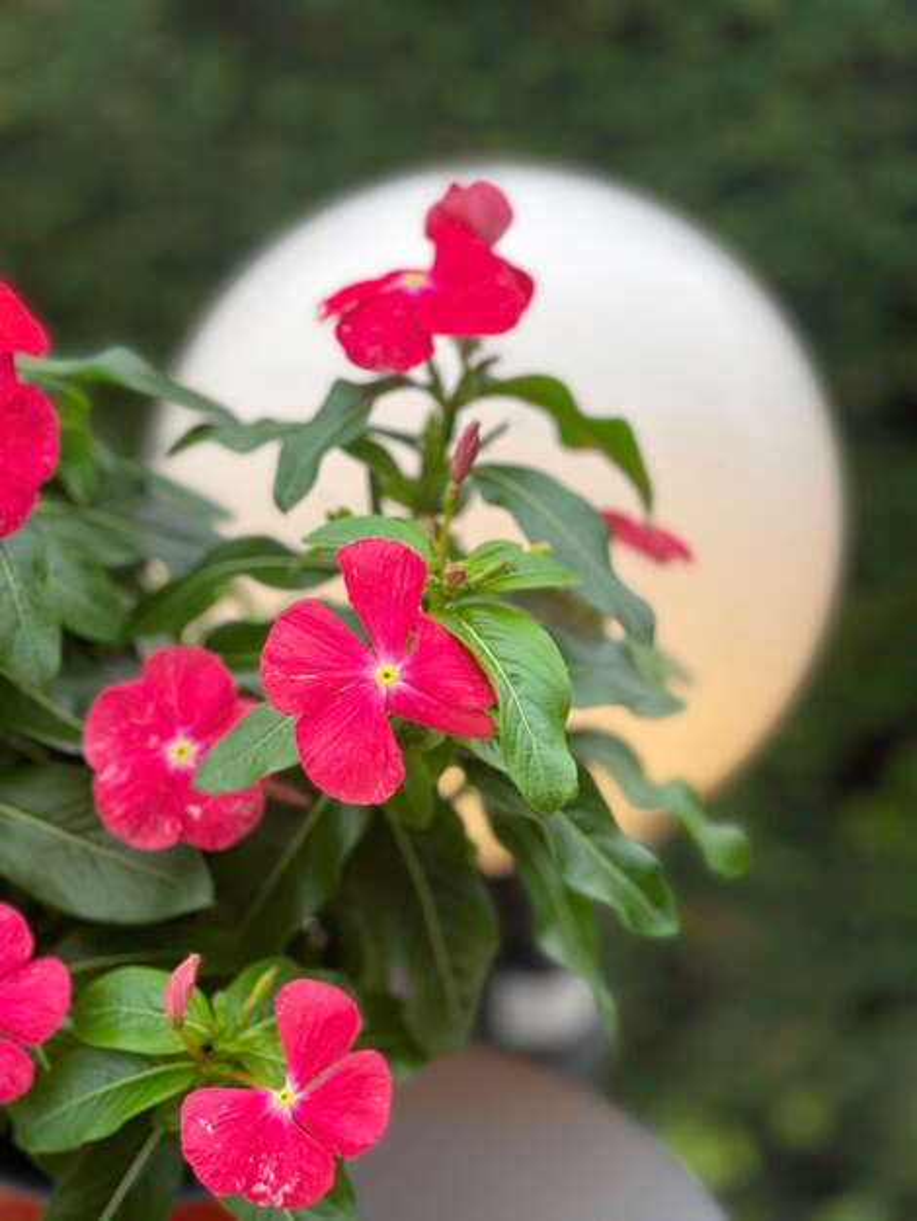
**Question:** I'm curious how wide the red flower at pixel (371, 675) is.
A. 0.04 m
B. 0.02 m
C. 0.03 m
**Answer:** A. 0.04 m

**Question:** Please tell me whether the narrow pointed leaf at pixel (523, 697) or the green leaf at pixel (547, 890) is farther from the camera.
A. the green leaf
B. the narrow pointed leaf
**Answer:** A. the green leaf

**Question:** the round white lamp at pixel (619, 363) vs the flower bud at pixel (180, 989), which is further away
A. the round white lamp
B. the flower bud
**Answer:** A. the round white lamp

